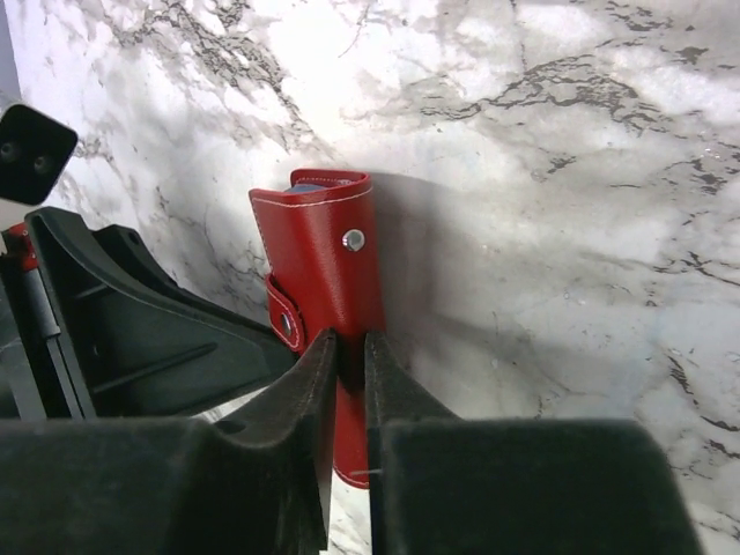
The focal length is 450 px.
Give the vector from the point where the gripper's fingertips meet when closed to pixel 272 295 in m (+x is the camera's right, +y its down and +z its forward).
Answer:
(-0.034, -0.014, 0.028)

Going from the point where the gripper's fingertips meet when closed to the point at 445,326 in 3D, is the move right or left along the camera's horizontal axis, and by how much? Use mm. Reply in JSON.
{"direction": "right", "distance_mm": 31}

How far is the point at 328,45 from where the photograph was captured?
0.165 metres

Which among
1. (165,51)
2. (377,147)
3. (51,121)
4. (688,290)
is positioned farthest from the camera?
(165,51)

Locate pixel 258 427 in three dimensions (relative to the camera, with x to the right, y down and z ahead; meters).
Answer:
(-0.019, 0.024, 0.073)

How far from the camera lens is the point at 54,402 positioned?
174mm

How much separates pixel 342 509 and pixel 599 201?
0.194 metres

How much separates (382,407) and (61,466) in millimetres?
58

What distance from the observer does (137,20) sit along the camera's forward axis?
0.805 ft

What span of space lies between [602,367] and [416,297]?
0.215 ft

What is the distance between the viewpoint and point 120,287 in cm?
17.7

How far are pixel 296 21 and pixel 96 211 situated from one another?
0.264 m

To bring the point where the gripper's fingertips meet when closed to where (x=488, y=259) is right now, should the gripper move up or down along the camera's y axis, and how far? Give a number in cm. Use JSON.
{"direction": "up", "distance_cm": 2.6}

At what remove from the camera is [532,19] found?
11.9cm

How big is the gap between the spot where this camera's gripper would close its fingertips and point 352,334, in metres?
0.002

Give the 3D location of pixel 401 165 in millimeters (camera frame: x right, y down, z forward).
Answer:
(10, -40, 157)

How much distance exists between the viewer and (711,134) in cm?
10.1

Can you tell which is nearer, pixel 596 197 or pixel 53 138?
pixel 596 197

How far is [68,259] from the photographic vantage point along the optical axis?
0.596ft

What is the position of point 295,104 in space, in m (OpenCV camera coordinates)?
(-0.032, -0.071, 0.183)

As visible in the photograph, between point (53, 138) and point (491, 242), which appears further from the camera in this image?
point (53, 138)

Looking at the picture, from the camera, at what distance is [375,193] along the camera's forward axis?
167 millimetres

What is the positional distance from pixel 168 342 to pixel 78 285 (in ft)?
0.139

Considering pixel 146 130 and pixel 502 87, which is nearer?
pixel 502 87

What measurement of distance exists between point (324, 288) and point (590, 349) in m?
0.082

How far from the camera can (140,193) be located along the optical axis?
293 mm

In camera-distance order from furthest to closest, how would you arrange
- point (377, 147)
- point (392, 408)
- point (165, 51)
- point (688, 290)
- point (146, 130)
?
point (146, 130)
point (165, 51)
point (377, 147)
point (688, 290)
point (392, 408)
